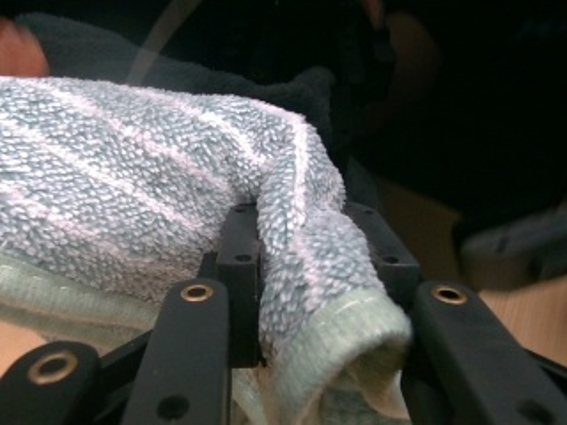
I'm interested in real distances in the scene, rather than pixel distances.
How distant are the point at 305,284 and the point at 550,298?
17.5 centimetres

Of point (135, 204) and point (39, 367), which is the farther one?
point (135, 204)

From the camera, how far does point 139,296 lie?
0.10m

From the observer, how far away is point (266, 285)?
0.250 feet

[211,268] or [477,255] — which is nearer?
[211,268]

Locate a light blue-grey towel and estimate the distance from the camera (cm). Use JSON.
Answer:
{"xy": [107, 193], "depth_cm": 8.4}

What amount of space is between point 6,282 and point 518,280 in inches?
5.69

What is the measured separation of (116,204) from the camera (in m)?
0.09

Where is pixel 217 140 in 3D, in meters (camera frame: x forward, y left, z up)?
(0.100, 0.018, 0.019)

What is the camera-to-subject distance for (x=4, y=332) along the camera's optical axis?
161 millimetres

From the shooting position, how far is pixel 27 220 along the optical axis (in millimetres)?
79

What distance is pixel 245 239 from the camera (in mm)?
83

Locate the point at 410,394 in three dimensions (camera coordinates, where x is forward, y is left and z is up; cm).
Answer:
(7.1, -2.3, -3.3)

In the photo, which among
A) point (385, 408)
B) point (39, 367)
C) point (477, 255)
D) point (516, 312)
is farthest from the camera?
point (516, 312)

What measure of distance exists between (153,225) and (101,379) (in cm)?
3.8

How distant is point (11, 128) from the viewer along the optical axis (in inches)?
3.19

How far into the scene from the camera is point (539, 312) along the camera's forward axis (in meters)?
0.18
